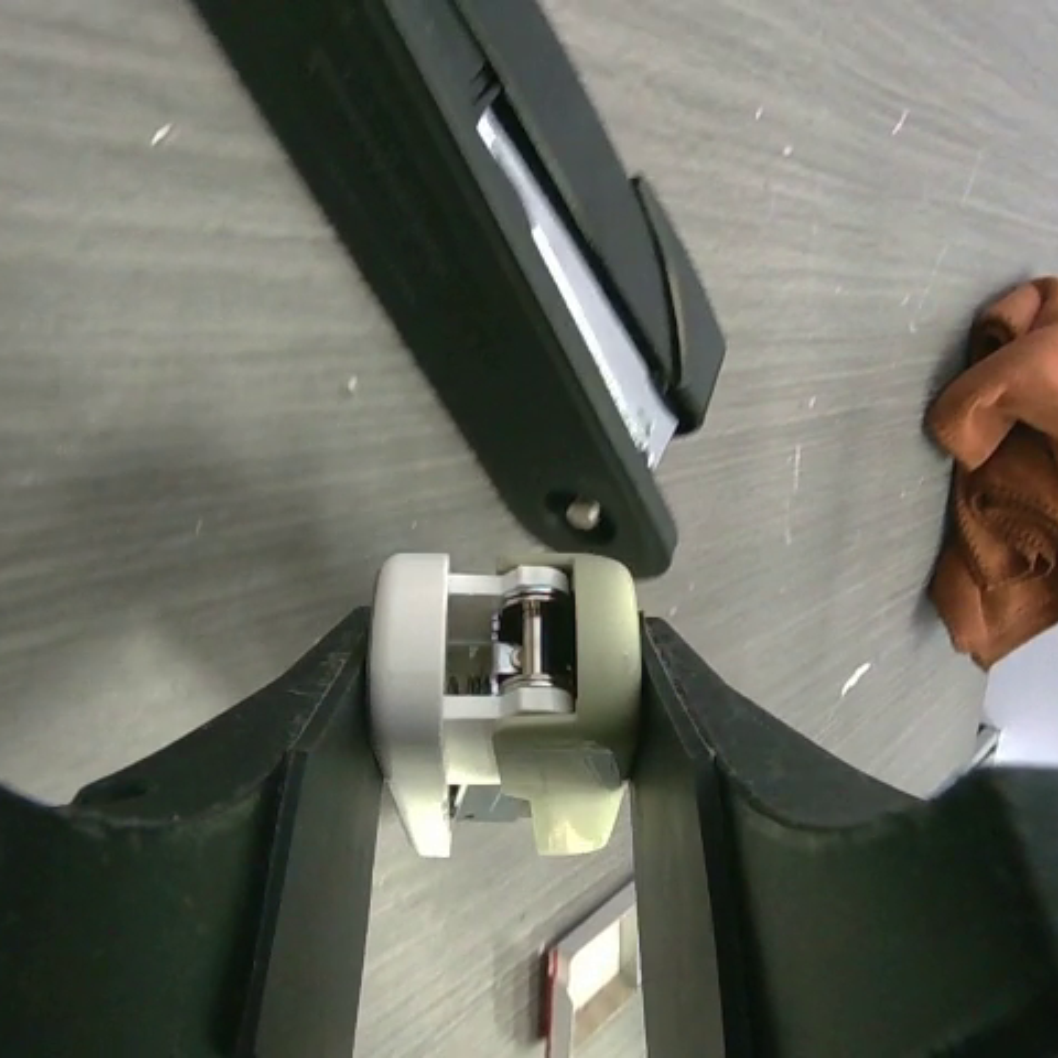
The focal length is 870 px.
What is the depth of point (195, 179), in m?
0.139
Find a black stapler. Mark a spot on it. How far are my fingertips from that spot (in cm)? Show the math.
Where the fingertips would meet: at (500, 631), depth ~ 14.9 cm
Black stapler: at (437, 122), depth ~ 12.9 cm
Forward = object depth - fingertip depth = 12.9 - 14.9 = -2.0 cm
Right of the fingertips ~ -0.9 cm
Down from the fingertips ~ -7.8 cm
Total distance = sqrt(forward**2 + right**2 + down**2) = sqrt((-2.0)**2 + (-0.9)**2 + (-7.8)**2) = 8.1 cm
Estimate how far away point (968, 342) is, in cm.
43.8
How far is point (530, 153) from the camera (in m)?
0.157
